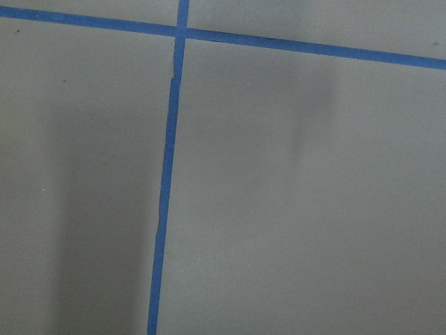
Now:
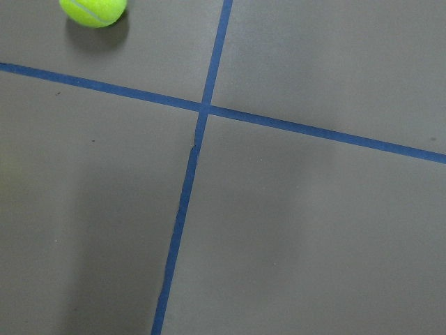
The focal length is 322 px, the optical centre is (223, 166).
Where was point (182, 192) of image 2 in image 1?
[167, 127]
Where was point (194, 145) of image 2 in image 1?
[174, 75]
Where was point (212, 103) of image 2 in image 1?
[188, 26]
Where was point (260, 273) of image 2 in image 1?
[256, 203]
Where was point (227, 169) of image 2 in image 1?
[212, 98]
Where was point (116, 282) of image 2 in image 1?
[111, 225]
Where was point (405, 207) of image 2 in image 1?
[405, 122]
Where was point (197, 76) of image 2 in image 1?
out of view
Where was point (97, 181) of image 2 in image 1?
[76, 124]
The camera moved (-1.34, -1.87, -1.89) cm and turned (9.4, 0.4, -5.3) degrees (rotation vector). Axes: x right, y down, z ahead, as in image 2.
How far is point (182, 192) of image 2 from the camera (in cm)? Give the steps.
Match in image 1: (167, 127)
Lens distortion: small
Corrected for the turn = (167, 127) rotated by (-9.4, -0.4, 5.3) degrees = (166, 175)
Shift in y = 175 - 192 = -17 px
Pixels from centre = 175 - 166 = 9 px
Depth = (focal length * move down - pixels from centre * move ahead) / shift = (322 * (-1.87) - 9 * (-1.89)) / (-17) = (-602.14 - (-17.01)) / (-17) = -585.13 / (-17) = 34.4 cm
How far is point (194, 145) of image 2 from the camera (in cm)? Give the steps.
Match in image 1: (174, 75)
Lens distortion: small
Corrected for the turn = (174, 75) rotated by (-9.4, -0.4, 5.3) degrees = (179, 126)
Shift in y = 126 - 145 = -19 px
Pixels from centre = 126 - 166 = -40 px
Depth = (focal length * move down - pixels from centre * move ahead) / shift = (322 * (-1.87) - (-40) * (-1.89)) / (-19) = (-602.14 - 75.6) / (-19) = -677.74 / (-19) = 35.7 cm
